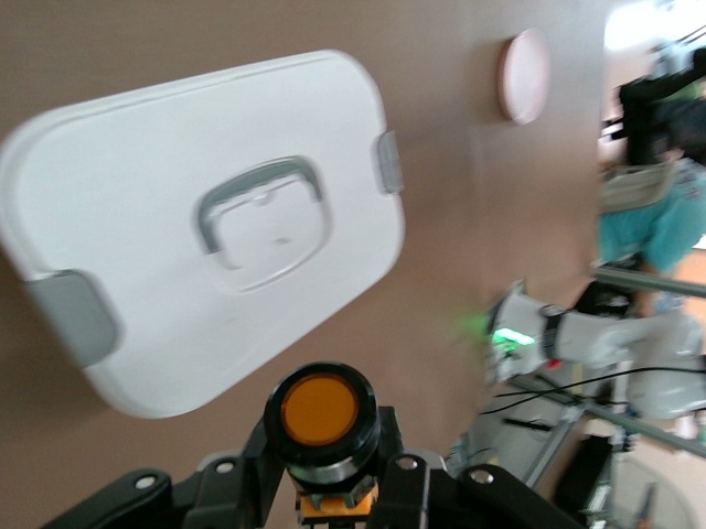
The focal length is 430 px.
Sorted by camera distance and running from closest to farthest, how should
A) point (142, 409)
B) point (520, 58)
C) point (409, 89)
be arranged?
point (142, 409) < point (409, 89) < point (520, 58)

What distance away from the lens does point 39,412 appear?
1.326 feet

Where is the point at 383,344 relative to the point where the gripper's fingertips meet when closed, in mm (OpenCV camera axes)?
(57, 70, 587)

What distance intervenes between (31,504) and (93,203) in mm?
336

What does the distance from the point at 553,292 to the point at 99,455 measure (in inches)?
48.45

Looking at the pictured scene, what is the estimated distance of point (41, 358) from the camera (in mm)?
398

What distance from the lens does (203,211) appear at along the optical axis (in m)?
0.337

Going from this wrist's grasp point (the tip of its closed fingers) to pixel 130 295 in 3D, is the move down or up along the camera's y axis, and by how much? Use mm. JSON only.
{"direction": "up", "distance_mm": 43}

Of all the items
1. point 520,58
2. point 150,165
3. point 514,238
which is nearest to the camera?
point 150,165

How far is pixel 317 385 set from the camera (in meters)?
0.135

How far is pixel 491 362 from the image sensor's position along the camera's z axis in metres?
1.070

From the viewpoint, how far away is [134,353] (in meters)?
0.311

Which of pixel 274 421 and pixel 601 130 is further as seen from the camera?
pixel 601 130

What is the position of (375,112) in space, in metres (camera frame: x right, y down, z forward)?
(0.021, -0.172, 0.468)

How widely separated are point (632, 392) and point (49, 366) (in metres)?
0.942

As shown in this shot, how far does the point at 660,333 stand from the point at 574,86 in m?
0.699

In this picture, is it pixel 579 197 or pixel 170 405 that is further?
pixel 579 197

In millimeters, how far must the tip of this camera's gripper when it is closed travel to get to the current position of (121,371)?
214

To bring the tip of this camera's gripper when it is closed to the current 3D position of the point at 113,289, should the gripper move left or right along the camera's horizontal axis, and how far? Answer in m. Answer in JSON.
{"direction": "left", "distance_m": 0.158}

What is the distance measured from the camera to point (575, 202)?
130.6cm

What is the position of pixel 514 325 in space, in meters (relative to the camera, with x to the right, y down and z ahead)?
(0.376, 0.134, 1.014)

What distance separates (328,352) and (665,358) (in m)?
0.653

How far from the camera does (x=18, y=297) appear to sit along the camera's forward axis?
0.378 meters

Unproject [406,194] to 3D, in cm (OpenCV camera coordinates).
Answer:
(8.5, -12.7, 72.4)

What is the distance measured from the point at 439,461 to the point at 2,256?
413 millimetres

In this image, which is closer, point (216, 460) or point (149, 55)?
point (216, 460)

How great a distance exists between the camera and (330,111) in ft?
1.382
